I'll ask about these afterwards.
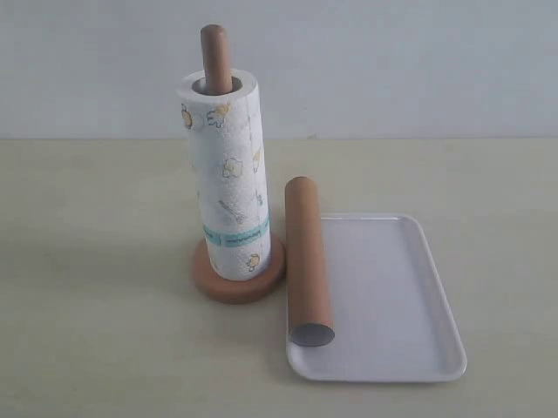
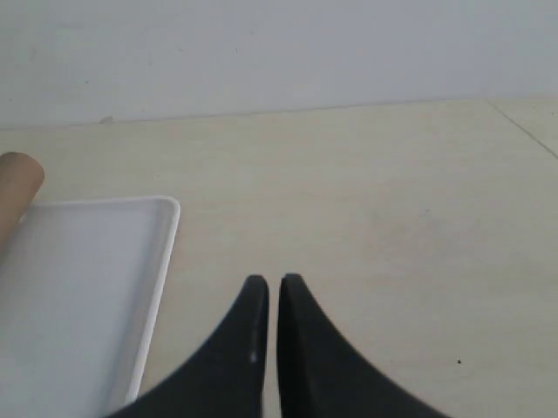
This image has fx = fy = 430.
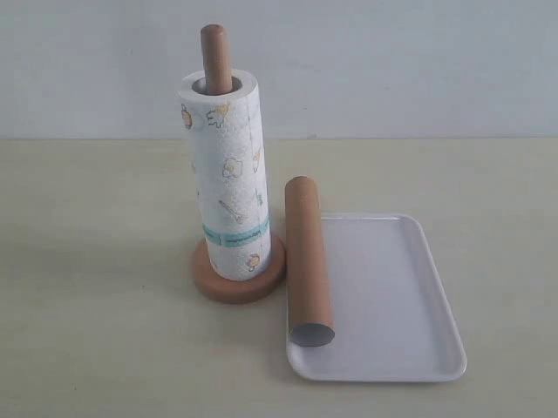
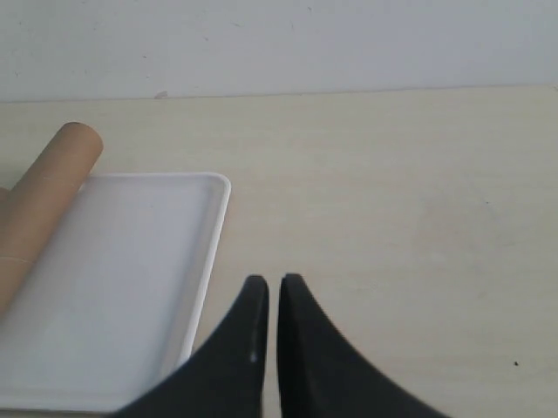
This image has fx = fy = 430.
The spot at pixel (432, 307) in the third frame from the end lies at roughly thirty-four centimetres from the camera.
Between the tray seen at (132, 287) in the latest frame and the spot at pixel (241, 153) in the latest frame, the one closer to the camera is the tray seen at (132, 287) in the latest frame.
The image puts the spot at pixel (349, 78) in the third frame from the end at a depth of sixty-six centimetres.
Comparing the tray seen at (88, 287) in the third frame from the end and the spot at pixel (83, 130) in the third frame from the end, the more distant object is the spot at pixel (83, 130) in the third frame from the end.
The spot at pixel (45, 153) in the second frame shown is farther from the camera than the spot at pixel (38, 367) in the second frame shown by thirty centimetres.
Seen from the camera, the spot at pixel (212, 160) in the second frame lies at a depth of fifty-six centimetres.
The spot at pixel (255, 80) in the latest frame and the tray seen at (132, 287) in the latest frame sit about forty-one centimetres from each other.
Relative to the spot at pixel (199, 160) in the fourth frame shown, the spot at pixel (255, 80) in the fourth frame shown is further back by fourteen centimetres.
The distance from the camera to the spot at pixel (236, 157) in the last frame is fifty-three centimetres.
